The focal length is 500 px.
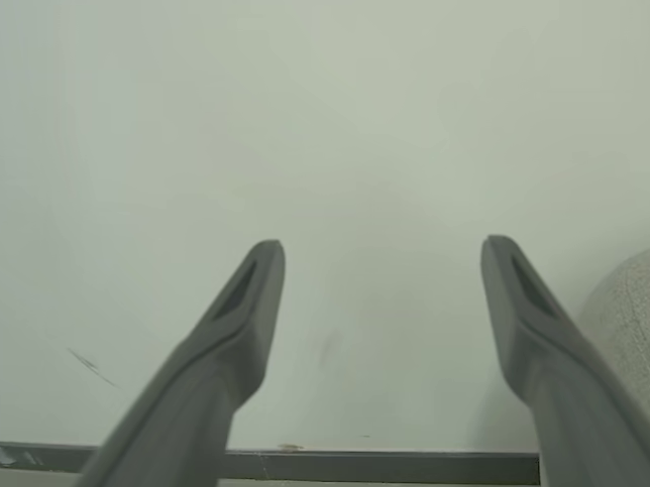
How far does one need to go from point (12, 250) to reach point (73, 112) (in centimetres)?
16.2

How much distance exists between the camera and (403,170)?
0.334 metres

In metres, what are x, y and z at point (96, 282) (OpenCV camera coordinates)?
(-0.200, 0.034, 0.447)

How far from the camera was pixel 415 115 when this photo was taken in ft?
1.023

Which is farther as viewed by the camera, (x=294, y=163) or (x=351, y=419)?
(x=351, y=419)

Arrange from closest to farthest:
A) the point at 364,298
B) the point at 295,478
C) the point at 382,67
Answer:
1. the point at 382,67
2. the point at 364,298
3. the point at 295,478

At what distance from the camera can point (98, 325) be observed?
1.569 feet

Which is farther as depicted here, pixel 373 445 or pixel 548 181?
pixel 373 445

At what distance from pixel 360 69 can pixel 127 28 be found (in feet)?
0.496

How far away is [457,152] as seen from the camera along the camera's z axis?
32.0 cm

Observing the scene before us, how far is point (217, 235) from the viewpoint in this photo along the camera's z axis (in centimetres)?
39.5

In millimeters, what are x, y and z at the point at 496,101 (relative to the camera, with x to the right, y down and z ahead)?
(105, -87, 296)

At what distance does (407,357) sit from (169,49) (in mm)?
300

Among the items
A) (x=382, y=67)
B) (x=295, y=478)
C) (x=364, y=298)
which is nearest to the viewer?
(x=382, y=67)

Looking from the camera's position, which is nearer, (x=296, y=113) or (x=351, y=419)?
(x=296, y=113)

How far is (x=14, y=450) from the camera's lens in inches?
24.71

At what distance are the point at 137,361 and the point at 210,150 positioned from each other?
251mm

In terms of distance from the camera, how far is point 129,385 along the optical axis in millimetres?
520

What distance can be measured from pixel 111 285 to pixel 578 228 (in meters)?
0.382

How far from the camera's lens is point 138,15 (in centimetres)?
31.3

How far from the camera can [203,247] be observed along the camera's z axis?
0.404 m

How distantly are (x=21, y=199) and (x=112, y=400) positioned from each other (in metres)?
0.240

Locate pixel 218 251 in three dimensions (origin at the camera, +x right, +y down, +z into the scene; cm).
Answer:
(-8.4, 0.6, 40.2)
